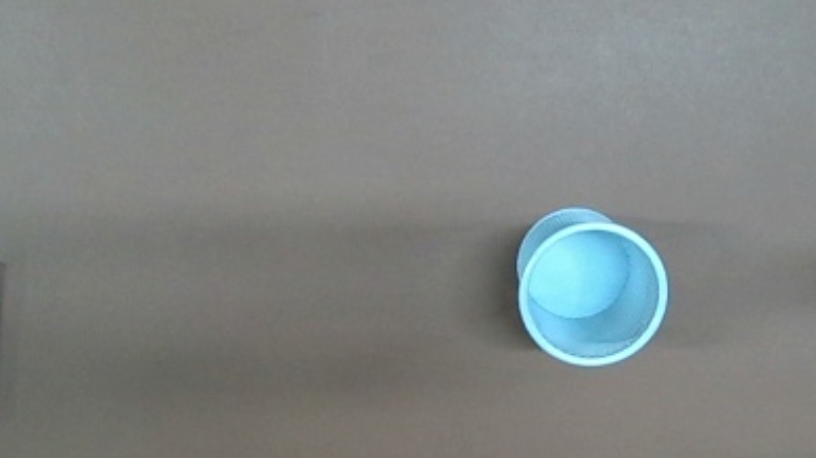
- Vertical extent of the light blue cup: 9.7 centimeters.
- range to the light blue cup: 58.6 centimeters.
